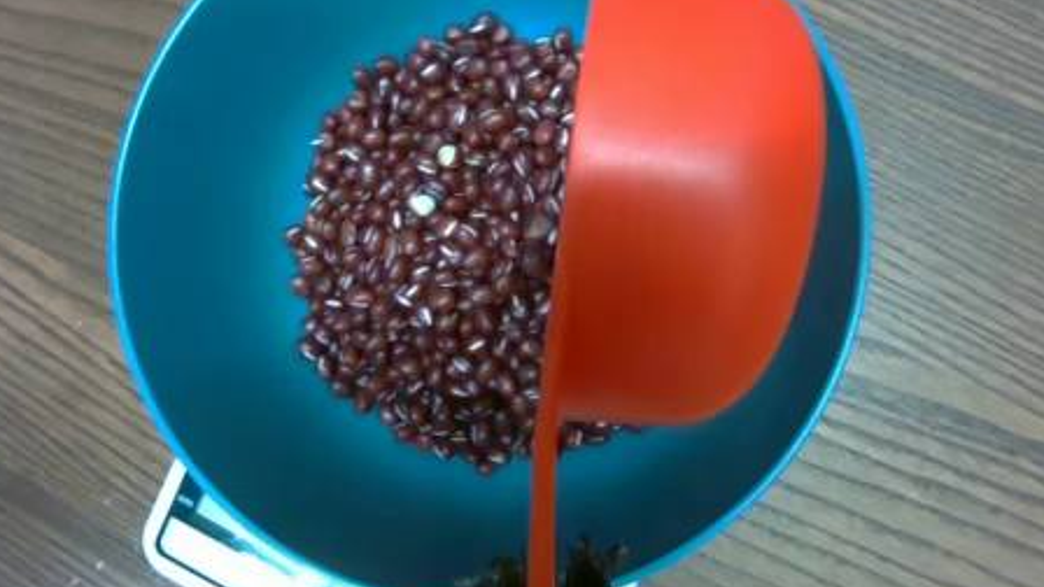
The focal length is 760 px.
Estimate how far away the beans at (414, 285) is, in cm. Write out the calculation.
True size ≈ 11.7 cm
Opposite edges: (395, 437), (447, 28)
Size in pixels = √((447 - 395)² + (437 - 28)²) = 412 px
Depth = focal length × true size / size in pixels = 760 × 11.7 / 412 = 21.6 cm
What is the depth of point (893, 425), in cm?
25.5
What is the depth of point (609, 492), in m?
0.20
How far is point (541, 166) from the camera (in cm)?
20.8
